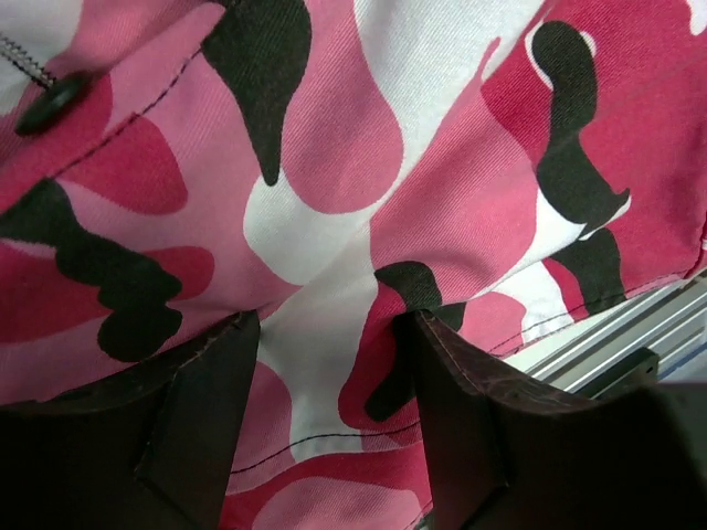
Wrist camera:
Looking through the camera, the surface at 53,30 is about 3.2 inches away.
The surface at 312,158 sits 4.2 inches from the camera.
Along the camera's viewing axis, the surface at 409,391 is 6.0 inches out.
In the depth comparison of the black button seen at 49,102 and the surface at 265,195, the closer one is the black button seen at 49,102.
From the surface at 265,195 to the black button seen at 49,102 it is 1.9 inches.
